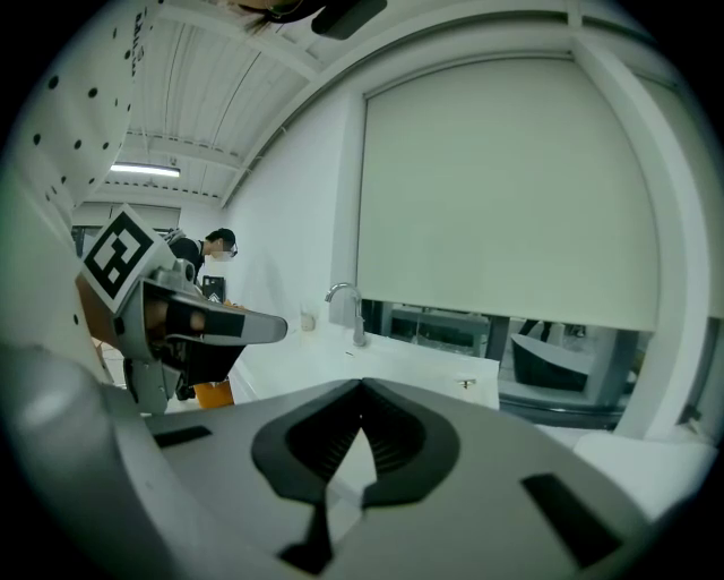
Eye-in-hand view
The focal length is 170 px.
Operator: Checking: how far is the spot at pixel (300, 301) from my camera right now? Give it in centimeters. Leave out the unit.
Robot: 101.3
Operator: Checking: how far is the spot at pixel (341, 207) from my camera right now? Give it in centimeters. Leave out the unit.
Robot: 85.8
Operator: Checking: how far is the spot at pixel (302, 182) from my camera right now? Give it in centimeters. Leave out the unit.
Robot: 102.3
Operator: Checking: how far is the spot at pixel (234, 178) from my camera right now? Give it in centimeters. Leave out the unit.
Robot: 216.1
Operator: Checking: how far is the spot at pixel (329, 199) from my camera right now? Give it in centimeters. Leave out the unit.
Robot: 85.8
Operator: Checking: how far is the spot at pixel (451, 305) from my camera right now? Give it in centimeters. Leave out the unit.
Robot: 66.2
